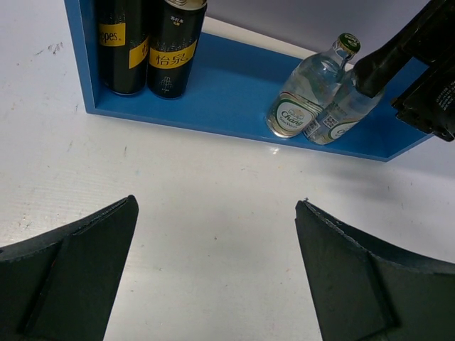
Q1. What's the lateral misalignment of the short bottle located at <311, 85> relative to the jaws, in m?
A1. 0.109 meters right.

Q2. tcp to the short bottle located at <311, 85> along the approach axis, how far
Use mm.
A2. 222 millimeters.

